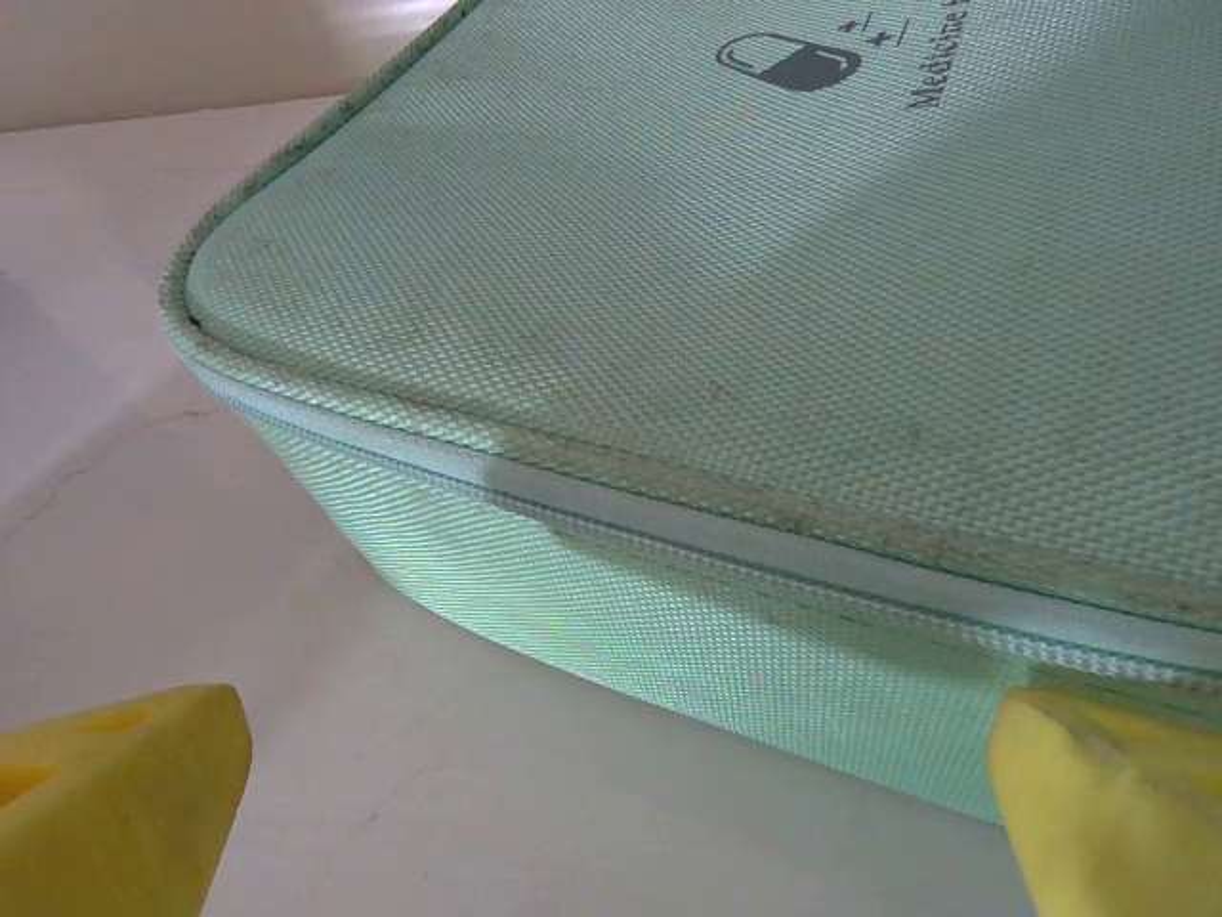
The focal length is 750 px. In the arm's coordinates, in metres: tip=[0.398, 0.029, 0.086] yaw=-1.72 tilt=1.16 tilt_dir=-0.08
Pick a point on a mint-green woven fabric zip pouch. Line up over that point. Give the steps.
Mint-green woven fabric zip pouch: at (749, 354)
Where the gripper would land: (671, 852)
Error right in the picture ≈ 0.022 m
Error up in the picture ≈ 0.048 m
Picture right, in the arm's axes = (cos(yaw), sin(yaw)) = (cos(-1.72), sin(-1.72)) = (-0.149, -0.989)
Picture up, in the arm's axes = (-sin(yaw), cos(yaw)) = (0.989, -0.149)
Move = error right × picture right + error up × picture up = 0.022 × (-0.149, -0.989) + 0.048 × (0.989, -0.149) = (0.044, -0.029) m
Target = tip + move = (0.398, 0.029) + (0.044, -0.029) = (0.442, 0.000) m
Distance to move = √(0.044² + (-0.029)²) = 0.053 m
Lined up to begin with (within 0.02 m)? 0.053 ≥ 0.02, so no
